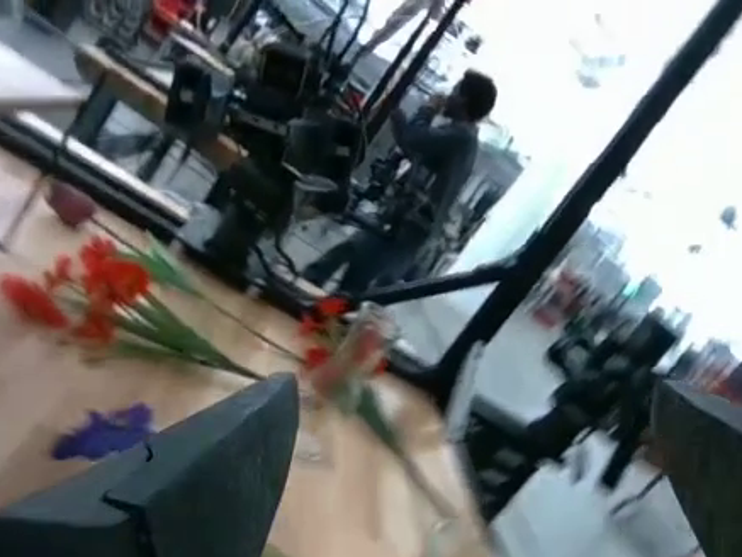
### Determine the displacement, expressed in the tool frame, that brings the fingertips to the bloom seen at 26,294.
left 12.5 in, then down 2.9 in, then forward 11.4 in

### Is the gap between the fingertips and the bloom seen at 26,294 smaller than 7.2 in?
no

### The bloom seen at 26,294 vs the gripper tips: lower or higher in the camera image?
higher

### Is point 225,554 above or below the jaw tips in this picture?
below

